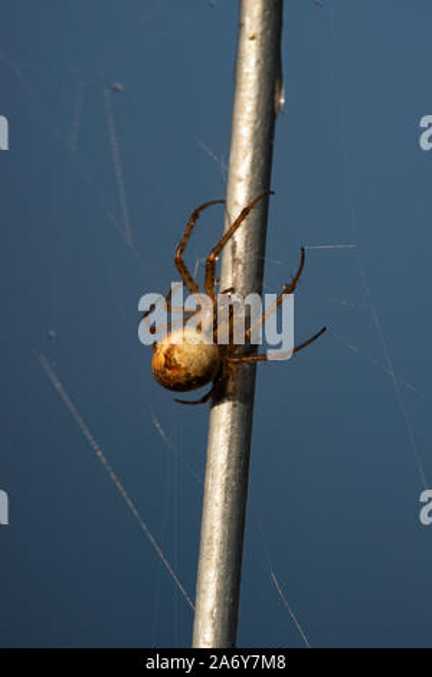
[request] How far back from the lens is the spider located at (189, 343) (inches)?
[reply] Roughly 4.6 inches
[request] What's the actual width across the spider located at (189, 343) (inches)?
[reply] Roughly 0.6 inches
